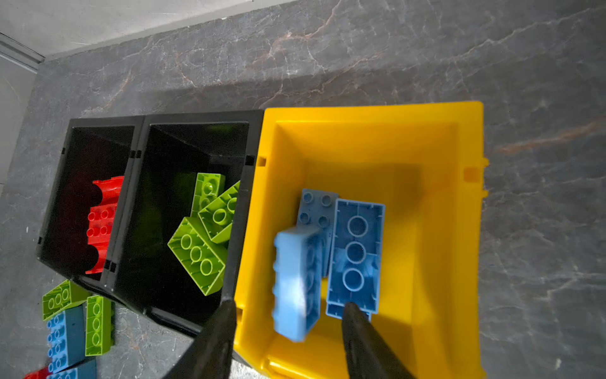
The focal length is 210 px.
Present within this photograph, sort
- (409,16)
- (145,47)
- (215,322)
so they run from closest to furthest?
(215,322)
(409,16)
(145,47)

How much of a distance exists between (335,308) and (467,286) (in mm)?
78

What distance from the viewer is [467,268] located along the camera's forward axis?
9.4 centimetres

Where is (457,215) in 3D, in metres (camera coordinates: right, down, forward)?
(0.077, 0.011, 0.098)

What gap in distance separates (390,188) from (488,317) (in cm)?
10.4

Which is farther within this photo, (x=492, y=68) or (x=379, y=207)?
(x=492, y=68)

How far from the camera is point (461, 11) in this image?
0.184 m

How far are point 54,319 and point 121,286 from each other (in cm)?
22.0

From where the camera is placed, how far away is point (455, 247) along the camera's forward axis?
3.80 inches

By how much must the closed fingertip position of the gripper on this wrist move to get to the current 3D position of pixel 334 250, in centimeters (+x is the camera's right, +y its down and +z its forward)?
(3.1, -1.1, 5.0)

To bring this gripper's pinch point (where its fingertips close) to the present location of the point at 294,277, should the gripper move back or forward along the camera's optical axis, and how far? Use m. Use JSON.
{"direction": "forward", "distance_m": 0.035}

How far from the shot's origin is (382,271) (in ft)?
0.560

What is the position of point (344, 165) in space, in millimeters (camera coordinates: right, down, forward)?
(48, -20, 192)

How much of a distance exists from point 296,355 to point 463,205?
138mm

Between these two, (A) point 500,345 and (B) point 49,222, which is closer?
(A) point 500,345

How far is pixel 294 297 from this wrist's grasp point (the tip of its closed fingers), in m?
0.036

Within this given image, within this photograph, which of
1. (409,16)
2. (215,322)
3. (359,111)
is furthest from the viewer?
(409,16)

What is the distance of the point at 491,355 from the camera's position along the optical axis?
0.469 feet

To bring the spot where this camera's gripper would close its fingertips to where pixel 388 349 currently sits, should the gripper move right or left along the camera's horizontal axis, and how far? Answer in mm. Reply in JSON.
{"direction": "right", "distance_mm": 31}

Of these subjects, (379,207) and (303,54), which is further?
(303,54)

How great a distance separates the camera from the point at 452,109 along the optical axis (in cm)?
10.5

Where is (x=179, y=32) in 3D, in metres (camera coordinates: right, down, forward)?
(-0.167, -0.220, 0.318)

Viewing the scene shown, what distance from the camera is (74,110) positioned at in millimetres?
390

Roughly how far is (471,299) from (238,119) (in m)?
0.157

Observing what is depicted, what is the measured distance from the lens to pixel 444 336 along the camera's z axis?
0.100 meters

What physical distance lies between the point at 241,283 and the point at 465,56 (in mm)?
242

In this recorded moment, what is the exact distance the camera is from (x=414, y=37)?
0.194 metres
